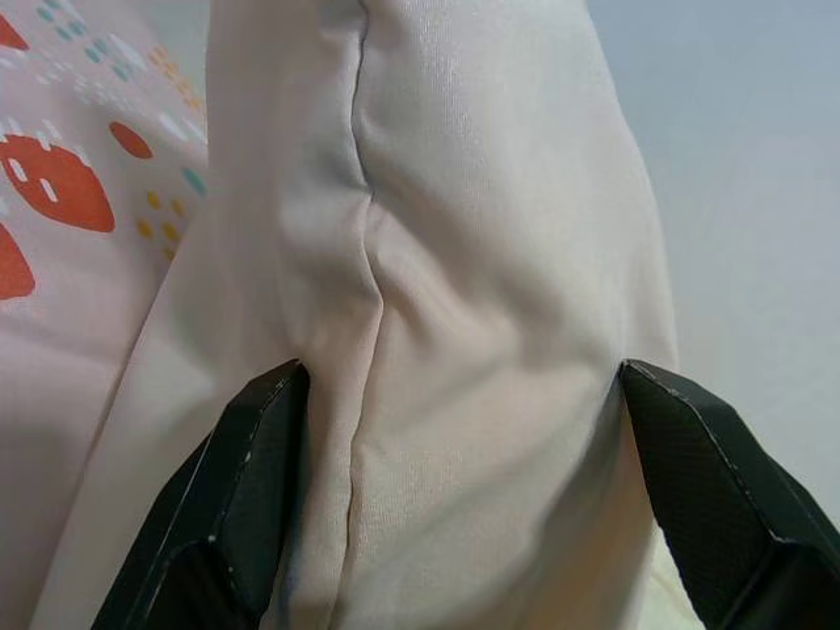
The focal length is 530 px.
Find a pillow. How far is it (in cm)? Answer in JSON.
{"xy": [429, 226], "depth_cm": 8.5}
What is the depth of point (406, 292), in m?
0.085
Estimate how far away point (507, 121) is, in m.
0.087
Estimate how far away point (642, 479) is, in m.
0.101
